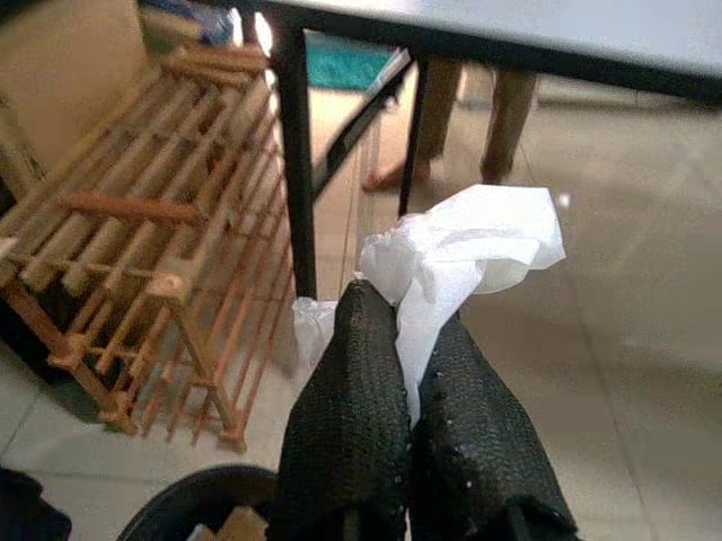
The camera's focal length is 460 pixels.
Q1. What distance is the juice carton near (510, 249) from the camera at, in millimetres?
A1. No juice carton in this image.

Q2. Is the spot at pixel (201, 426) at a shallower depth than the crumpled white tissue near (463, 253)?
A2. No.

